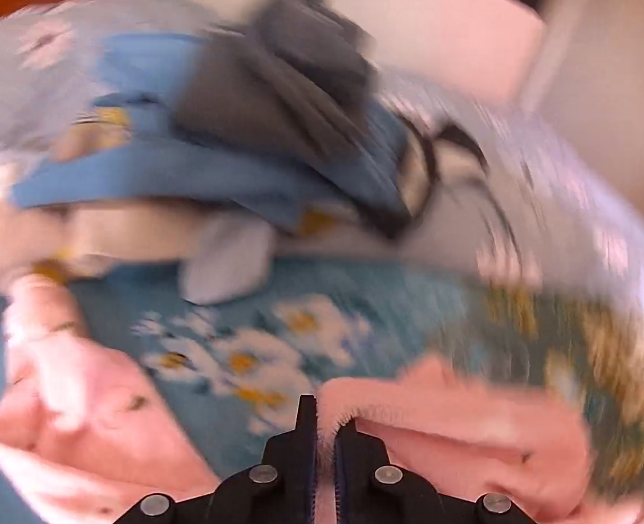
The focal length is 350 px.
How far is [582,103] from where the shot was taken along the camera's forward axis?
45.15 inches

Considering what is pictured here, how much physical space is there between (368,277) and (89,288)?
28.1 centimetres

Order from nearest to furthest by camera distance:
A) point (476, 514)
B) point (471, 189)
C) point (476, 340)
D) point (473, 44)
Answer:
point (476, 514) → point (476, 340) → point (471, 189) → point (473, 44)

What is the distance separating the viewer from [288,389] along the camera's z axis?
0.269 meters

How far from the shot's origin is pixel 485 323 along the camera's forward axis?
37.2 cm

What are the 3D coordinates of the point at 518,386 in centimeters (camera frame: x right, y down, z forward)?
(22.5, 13.4, 33.9)

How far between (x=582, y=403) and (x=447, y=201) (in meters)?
0.330

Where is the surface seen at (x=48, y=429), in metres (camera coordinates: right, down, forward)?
(-0.193, 0.108, 0.171)

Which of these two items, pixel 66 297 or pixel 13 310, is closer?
pixel 13 310

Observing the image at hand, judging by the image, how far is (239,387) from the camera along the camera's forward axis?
0.262m

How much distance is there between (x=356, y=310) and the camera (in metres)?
0.336

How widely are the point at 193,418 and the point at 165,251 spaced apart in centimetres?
14.7

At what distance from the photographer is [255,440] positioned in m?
0.236

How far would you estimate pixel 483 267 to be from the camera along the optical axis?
0.413 meters

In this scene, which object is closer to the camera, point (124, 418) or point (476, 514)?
point (476, 514)

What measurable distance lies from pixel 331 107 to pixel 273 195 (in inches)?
3.64

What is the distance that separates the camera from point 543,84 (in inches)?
49.33

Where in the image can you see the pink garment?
[474, 424]
